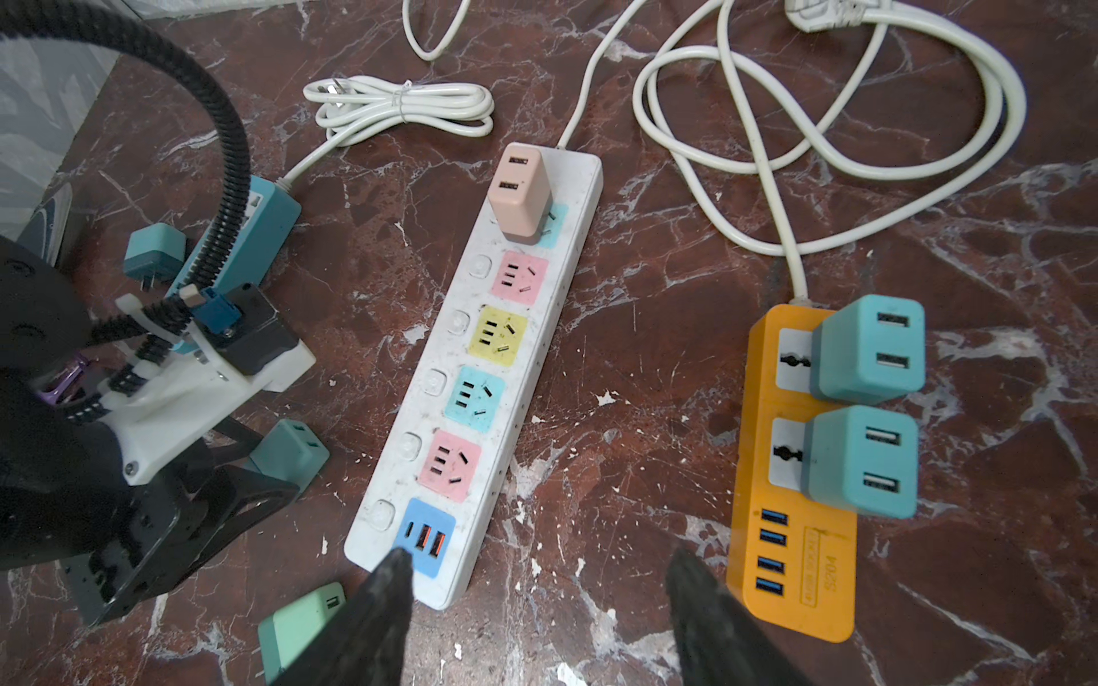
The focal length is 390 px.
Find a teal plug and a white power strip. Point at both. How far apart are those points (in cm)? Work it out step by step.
Teal plug: pixel (859, 470), depth ~ 16.2 cm
White power strip: pixel (429, 501), depth ~ 24.3 cm
Gap in the image plane ~ 20.7 cm
Depth gap = 24.3 - 16.2 = 8.1 cm
Distance = sqrt(gap in the image plane**2 + depth gap**2) = sqrt(20.7**2 + 8.1**2) = 22.2 cm
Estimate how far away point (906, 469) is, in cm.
15.8
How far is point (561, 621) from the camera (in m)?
0.236
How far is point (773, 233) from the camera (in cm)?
27.3
